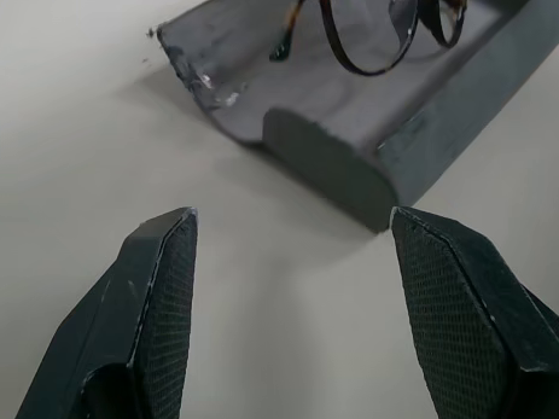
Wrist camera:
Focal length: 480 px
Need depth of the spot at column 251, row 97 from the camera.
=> 19.7 centimeters
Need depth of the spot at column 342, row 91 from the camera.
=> 19.8 centimeters
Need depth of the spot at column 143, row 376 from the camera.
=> 6.3 centimeters
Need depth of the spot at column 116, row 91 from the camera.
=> 20.8 centimeters
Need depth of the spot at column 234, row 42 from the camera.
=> 20.2 centimeters
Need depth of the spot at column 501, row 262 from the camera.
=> 7.6 centimeters
